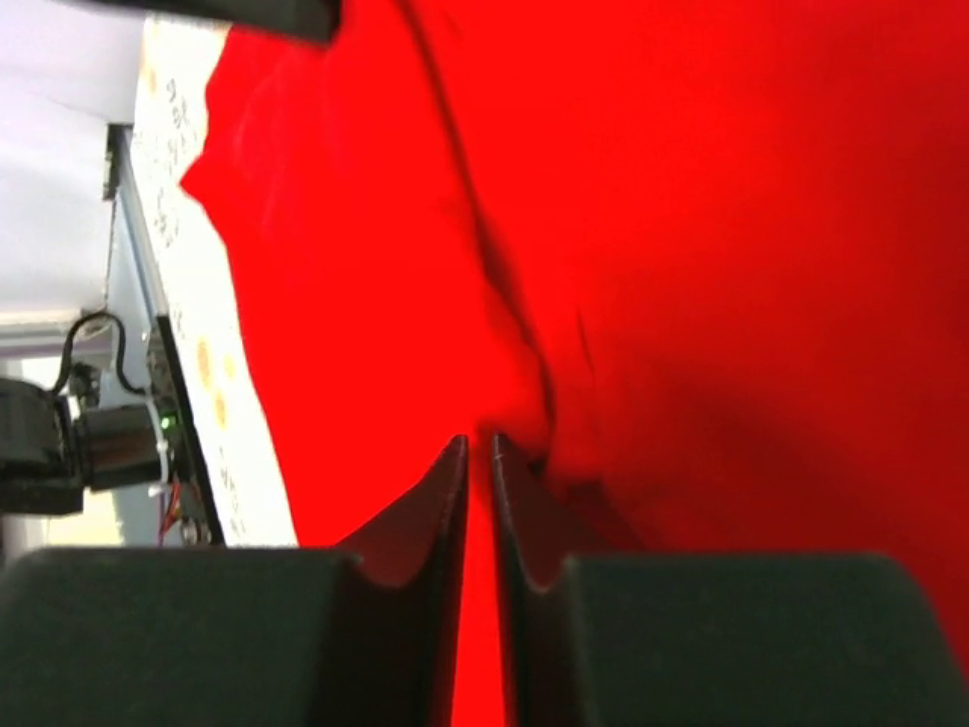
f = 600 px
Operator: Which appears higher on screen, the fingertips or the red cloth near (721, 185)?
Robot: The red cloth near (721, 185).
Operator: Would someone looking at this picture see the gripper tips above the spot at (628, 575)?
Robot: Yes.
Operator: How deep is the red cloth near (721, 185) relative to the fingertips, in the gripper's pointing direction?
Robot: Roughly 0.9 cm.
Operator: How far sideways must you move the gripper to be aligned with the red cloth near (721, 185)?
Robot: Right: 4.2 cm.
